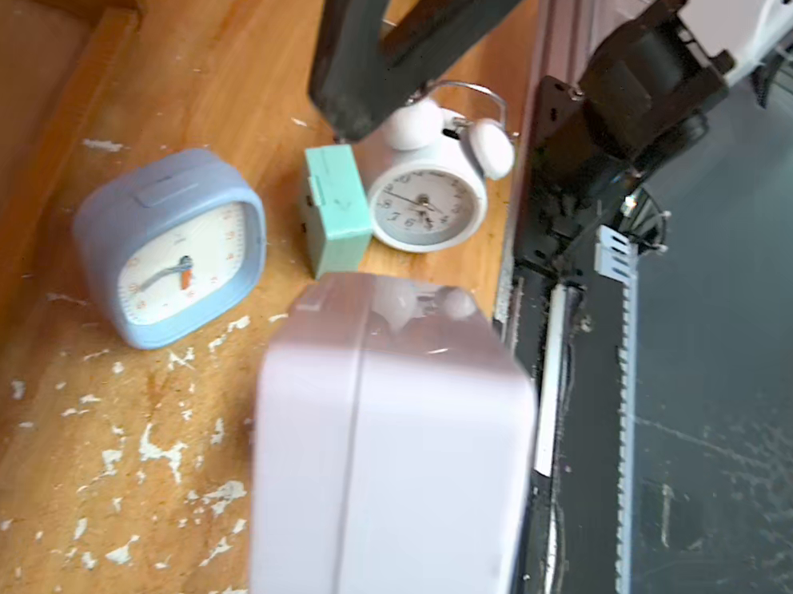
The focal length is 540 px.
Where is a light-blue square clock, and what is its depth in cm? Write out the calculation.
Location: (172, 224)
Opposite edges: (89, 291), (258, 196)
Span in pixels = √((258 − 89)² + (291 − 196)²) = 194 px
Physical span ≈ 9.1 cm
Depth = focal length × physical span / span in pixels = 540 × 9.1 / 194 = 25.3 cm
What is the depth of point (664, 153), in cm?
37.5
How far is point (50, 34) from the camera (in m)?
0.360
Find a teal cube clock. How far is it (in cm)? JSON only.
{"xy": [337, 217], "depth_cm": 31.2}
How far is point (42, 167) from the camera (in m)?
0.306
